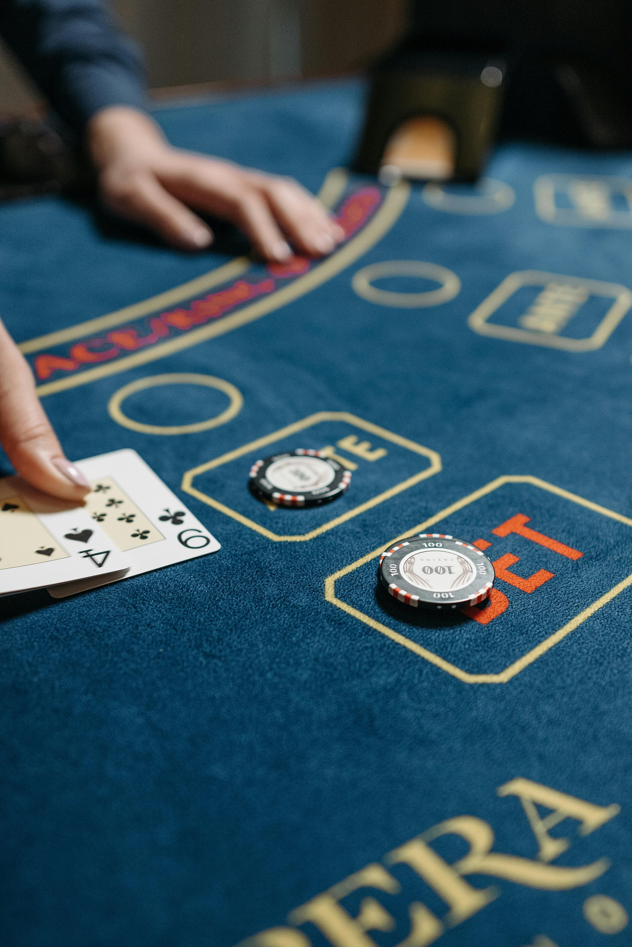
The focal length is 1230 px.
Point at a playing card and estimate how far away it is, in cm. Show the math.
Position in the image: (137, 517)
Endpoints: (82, 460), (181, 561)
Apparent span = √((181 − 82)² + (561 − 460)²) = 141 px
Real span ≈ 5.1 cm
Distance from the camera = focal length × real span ÷ apparent span = 1230 × 5.1 ÷ 141 = 44.5 cm
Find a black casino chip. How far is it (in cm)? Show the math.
Position in the image: (436, 572)
Endpoints: (380, 565), (495, 577)
Apparent span = √((495 − 380)² + (577 − 565)²) = 116 px
Real span ≈ 3.9 cm
Distance from the camera = focal length × real span ÷ apparent span = 1230 × 3.9 ÷ 116 = 41.4 cm
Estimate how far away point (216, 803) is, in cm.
35.1
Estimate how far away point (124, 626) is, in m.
0.40
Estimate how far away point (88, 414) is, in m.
0.50
